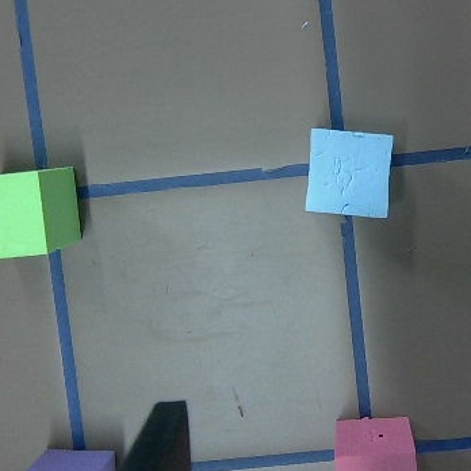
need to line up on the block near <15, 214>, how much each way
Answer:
23.7cm left, 0.5cm up
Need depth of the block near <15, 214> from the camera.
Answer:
about 44.9cm
